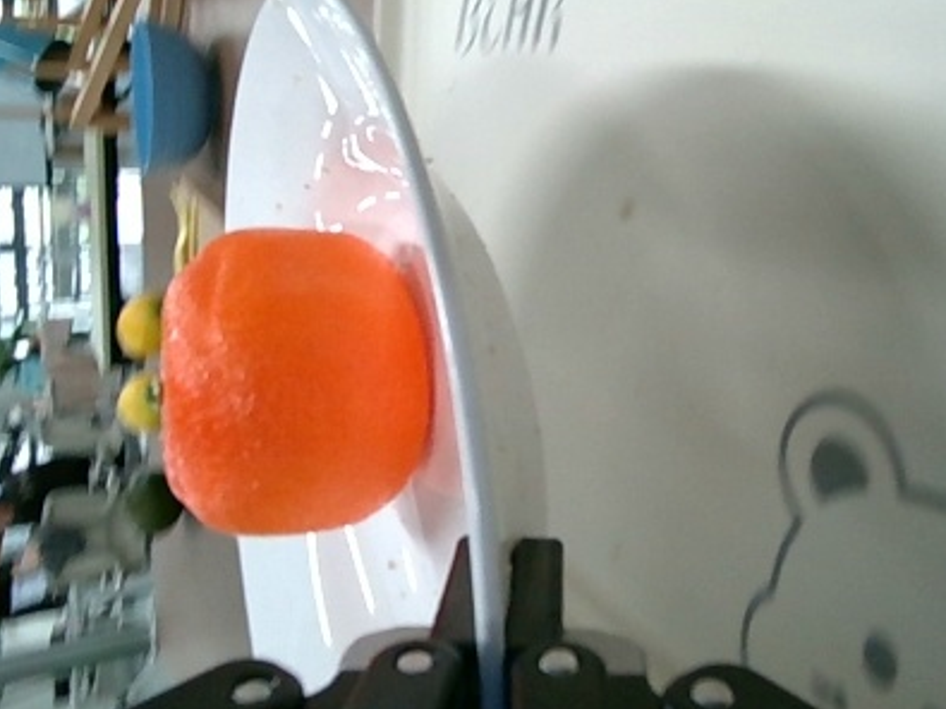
To tow the orange seen at column 295, row 372 further from the centre of the photo, which side of it should the rope be tied to, left or right? left
To look directly at the orange seen at column 295, row 372, should a person facing the camera head-on turn left or right? right
One statement says the plate seen at column 322, row 144 is right of the image centre; another says it is left. Which should be accepted, the second or the first? the second
